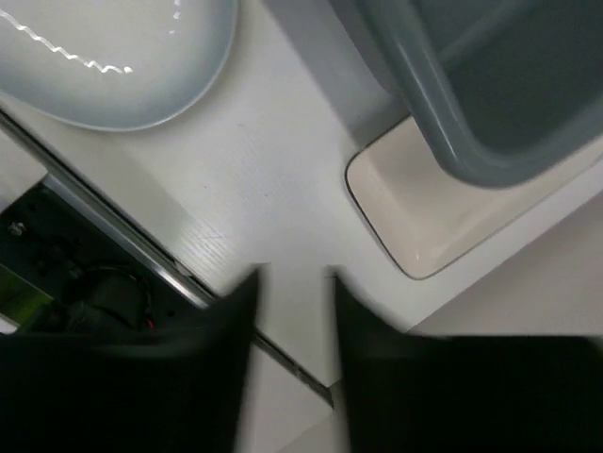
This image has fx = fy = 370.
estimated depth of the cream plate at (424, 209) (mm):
364
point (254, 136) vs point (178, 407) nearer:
point (178, 407)
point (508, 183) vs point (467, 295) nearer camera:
point (508, 183)
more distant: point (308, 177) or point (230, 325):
point (308, 177)
